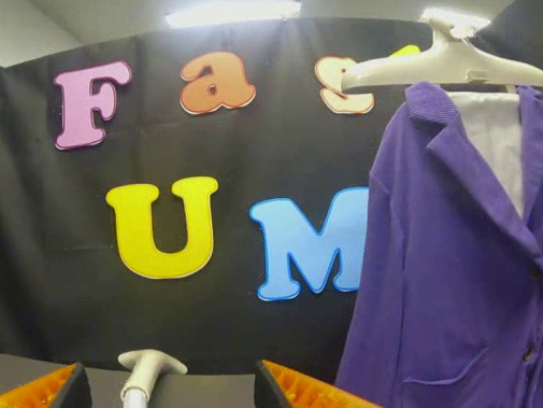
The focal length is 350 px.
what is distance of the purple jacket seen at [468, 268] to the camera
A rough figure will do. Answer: approx. 37cm
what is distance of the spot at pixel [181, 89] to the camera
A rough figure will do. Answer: approx. 102cm
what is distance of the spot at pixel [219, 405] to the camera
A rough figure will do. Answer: approx. 38cm
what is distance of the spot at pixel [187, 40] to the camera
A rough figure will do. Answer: approx. 105cm
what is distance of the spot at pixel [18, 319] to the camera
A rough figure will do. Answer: approx. 79cm
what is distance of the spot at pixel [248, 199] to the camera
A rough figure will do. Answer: approx. 99cm
